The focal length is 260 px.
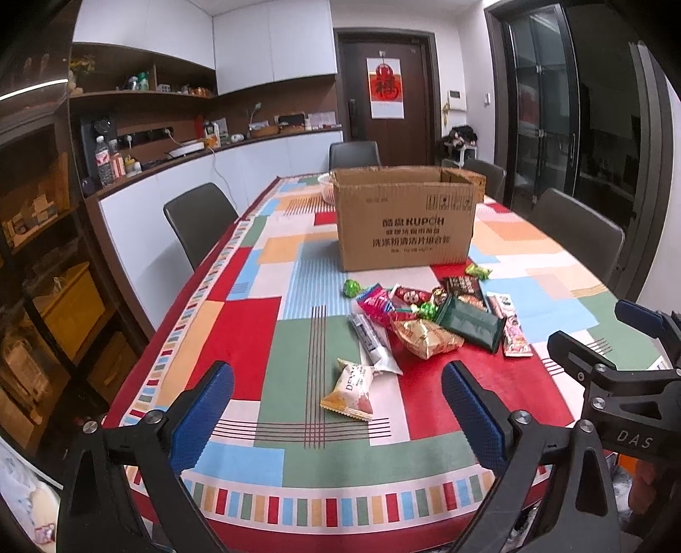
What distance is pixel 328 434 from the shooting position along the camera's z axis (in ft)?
0.704

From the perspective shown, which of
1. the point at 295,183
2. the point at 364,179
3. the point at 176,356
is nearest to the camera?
the point at 176,356

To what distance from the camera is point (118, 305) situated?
82.3 cm

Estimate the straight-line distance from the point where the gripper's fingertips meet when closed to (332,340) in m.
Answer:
0.188

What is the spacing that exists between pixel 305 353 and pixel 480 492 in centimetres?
24.1

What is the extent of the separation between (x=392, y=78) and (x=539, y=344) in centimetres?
267.5

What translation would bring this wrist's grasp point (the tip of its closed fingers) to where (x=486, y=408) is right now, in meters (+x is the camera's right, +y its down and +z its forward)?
(0.051, 0.005, -0.059)

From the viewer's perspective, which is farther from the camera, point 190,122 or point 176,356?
point 190,122

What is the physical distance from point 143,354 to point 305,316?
0.256 m

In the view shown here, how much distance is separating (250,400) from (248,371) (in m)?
0.043

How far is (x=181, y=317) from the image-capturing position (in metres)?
0.367

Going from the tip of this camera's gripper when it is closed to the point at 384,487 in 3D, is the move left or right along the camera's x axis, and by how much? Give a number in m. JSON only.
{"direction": "right", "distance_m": 0.039}

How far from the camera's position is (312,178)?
1191mm

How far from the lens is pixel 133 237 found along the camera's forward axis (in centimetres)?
79.1

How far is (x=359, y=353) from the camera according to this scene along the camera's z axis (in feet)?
0.967

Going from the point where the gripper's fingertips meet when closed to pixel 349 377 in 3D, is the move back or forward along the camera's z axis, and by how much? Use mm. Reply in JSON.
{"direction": "forward", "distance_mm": 105}

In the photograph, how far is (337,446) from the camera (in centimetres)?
20.3

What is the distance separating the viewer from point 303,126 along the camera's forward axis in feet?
6.366

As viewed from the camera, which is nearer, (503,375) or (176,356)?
(503,375)

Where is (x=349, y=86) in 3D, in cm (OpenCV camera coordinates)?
(11.6, -193.6, 194.2)

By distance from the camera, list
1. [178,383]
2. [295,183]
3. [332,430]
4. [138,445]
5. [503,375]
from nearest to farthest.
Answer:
[138,445], [332,430], [503,375], [178,383], [295,183]

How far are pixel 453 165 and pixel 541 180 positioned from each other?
36.55 inches

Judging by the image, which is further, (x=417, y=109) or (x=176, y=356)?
(x=417, y=109)

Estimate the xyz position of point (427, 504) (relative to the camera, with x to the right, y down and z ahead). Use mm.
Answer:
(72, 172, 147)

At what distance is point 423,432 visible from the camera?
20.4cm

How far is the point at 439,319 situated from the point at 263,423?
0.231m

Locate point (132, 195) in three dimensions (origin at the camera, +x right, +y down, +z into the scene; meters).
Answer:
(-0.824, -0.379, 0.760)
